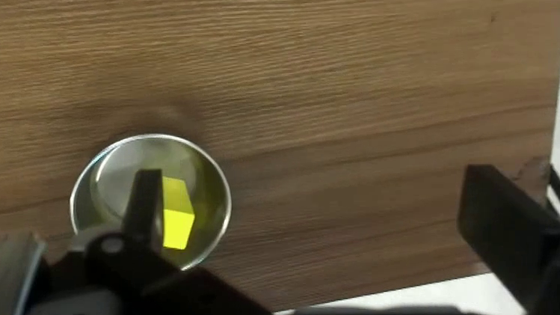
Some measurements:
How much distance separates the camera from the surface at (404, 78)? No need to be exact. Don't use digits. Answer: forty-seven centimetres
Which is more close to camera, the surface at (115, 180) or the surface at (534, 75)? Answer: the surface at (115, 180)
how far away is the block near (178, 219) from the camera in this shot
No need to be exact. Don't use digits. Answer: forty centimetres
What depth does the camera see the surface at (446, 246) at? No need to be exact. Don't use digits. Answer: fifty-five centimetres
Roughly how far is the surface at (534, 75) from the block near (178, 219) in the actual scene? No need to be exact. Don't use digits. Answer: thirty-three centimetres
